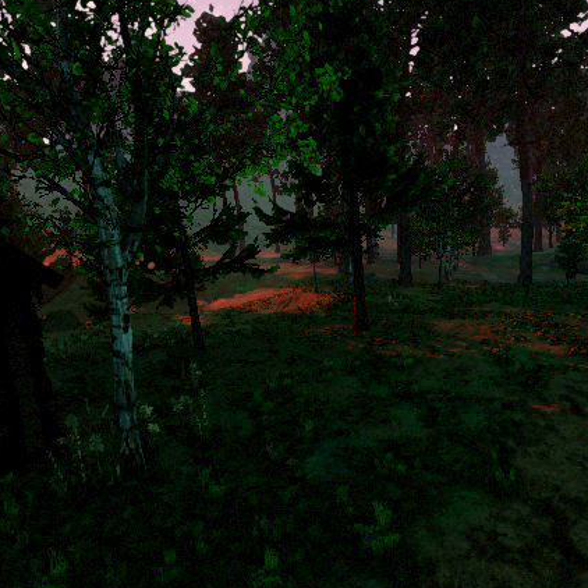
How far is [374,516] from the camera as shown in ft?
18.3

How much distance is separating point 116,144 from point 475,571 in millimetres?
7939

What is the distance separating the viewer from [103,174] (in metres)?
6.90

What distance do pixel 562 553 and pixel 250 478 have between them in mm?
4447

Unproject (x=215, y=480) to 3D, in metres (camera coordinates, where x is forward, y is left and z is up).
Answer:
(6.90, 1.27, -3.00)

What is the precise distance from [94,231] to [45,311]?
1584 inches

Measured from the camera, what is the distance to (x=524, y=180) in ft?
106

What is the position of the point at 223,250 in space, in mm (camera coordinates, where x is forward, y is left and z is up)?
(70420, 11067, 6575)

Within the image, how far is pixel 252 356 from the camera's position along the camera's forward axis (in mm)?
14456

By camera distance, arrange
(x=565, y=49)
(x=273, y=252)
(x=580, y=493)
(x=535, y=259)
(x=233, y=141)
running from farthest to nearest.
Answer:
(x=273, y=252) > (x=233, y=141) > (x=535, y=259) > (x=565, y=49) > (x=580, y=493)

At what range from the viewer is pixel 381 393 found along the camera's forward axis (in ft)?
35.6

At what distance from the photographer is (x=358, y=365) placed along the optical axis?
41.8ft

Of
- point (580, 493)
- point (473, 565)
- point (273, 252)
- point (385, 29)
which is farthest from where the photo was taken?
point (273, 252)

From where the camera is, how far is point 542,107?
70.8 m

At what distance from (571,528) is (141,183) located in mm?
7610

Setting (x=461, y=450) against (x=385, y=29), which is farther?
(x=385, y=29)

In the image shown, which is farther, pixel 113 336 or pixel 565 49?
pixel 565 49

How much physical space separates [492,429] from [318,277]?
30.6 metres

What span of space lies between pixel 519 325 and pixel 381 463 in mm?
11011

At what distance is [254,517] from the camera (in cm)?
565

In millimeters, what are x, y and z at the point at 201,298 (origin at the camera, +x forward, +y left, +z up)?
(42624, 8903, -613)

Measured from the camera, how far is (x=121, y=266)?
23.5ft

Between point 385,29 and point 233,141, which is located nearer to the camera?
point 385,29
